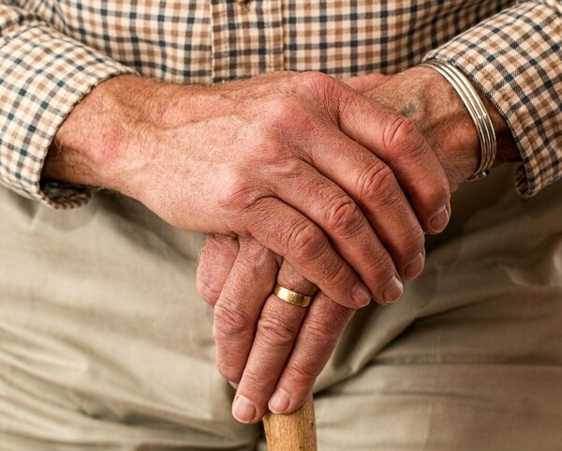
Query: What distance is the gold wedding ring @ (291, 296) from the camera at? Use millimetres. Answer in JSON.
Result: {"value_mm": 679}
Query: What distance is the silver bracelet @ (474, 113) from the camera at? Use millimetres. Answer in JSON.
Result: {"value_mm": 705}
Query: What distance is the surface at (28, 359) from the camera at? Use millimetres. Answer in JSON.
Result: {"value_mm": 790}
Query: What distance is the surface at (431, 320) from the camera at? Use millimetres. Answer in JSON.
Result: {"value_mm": 780}
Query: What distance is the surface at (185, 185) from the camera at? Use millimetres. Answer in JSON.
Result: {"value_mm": 681}
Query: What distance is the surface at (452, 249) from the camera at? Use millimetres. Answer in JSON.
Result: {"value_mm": 786}
